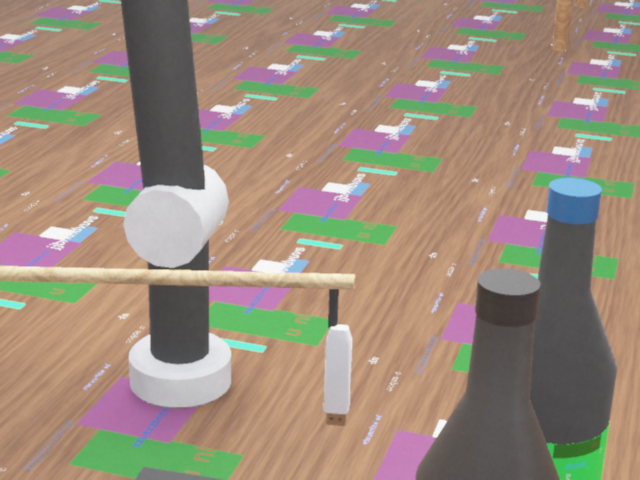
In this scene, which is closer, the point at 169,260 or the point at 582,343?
the point at 582,343

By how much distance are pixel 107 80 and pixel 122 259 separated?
2.292 feet

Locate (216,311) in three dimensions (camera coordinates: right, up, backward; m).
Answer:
(-0.103, -0.071, -1.209)

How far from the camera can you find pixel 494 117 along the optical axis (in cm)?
182.5

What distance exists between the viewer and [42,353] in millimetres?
1121

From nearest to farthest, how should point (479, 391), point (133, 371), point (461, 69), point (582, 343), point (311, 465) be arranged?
point (479, 391), point (582, 343), point (311, 465), point (133, 371), point (461, 69)

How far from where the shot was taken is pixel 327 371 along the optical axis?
19.40 inches

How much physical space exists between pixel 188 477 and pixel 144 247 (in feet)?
0.64

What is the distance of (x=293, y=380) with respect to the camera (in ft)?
3.57

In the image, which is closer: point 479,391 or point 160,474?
point 479,391

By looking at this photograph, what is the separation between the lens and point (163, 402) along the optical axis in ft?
3.39

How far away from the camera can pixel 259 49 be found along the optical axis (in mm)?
2152

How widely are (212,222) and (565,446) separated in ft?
1.24

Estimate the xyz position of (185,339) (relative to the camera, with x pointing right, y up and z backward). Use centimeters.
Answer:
(-11.4, -8.4, -103.0)

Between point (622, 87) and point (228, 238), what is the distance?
0.90 meters

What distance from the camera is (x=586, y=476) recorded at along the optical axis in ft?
2.45

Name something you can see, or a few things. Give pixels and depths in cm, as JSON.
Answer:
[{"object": "plug", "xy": [337, 375], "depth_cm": 49.3}]

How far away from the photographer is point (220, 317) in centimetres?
119.8
